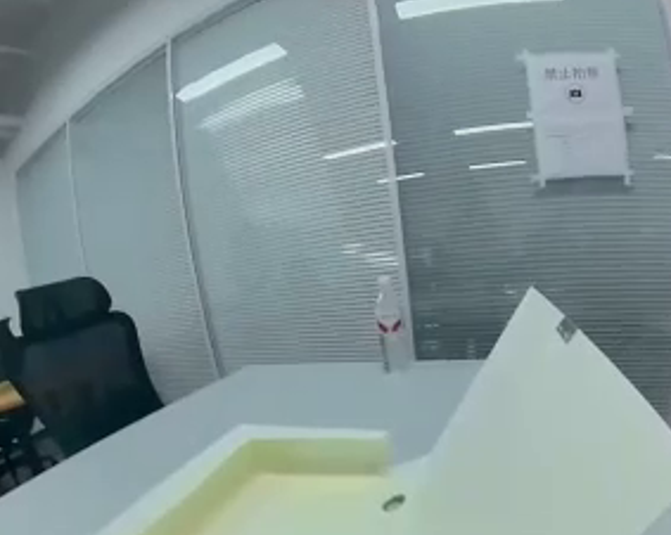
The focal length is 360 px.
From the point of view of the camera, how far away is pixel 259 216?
162.3 cm

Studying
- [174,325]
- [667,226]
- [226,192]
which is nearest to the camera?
[667,226]

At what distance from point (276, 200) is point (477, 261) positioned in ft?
2.838

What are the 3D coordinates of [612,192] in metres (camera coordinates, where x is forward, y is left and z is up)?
(1.019, -0.902, 0.309)

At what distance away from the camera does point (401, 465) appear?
1.308 ft

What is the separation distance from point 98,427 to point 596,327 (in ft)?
5.635

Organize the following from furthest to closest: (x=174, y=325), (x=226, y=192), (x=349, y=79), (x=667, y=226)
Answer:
(x=174, y=325), (x=226, y=192), (x=349, y=79), (x=667, y=226)

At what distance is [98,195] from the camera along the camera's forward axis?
2.137m

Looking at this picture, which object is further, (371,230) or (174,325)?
(174,325)

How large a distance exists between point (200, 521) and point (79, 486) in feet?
1.025

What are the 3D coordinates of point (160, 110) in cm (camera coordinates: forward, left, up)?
(186.2, 91.3, 84.9)

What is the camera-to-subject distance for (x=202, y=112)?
1.742 m

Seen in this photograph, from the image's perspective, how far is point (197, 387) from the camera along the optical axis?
1.872 metres

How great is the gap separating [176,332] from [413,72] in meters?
1.660

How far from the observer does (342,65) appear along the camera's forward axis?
1.425 metres

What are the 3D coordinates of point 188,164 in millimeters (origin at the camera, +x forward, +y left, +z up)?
(1792, 715, 521)

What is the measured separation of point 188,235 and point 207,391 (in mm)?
1104

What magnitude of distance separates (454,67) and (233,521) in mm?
1461

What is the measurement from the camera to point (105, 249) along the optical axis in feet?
7.004

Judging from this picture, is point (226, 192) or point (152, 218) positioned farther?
point (152, 218)

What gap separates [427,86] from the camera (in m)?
1.287

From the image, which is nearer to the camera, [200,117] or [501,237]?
[501,237]

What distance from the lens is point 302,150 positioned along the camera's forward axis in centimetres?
151.6
